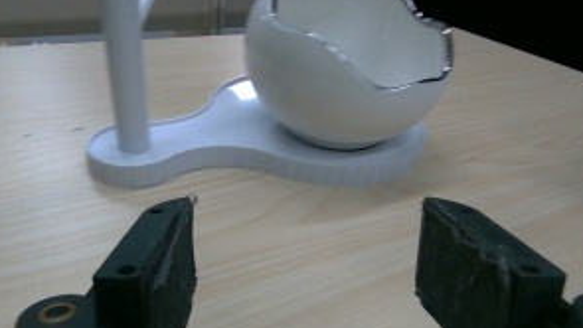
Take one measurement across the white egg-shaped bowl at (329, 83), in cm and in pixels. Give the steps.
Physical size: about 12.6 cm
Edge pixels: (248, 20), (438, 100)
Apparent size = sqrt((438 - 248)^2 + (100 - 20)^2) = 206 px
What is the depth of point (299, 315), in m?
0.191
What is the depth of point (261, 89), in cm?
27.4
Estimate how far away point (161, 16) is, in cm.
159.8
